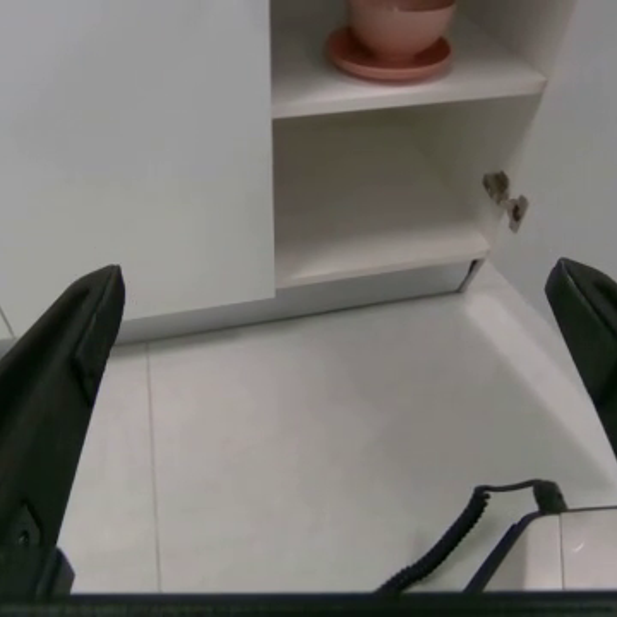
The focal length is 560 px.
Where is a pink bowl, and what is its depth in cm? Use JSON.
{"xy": [398, 26], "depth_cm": 67.8}
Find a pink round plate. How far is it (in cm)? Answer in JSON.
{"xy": [348, 53], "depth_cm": 71.9}
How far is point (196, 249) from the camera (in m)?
0.750
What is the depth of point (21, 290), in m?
0.726
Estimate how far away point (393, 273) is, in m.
0.934
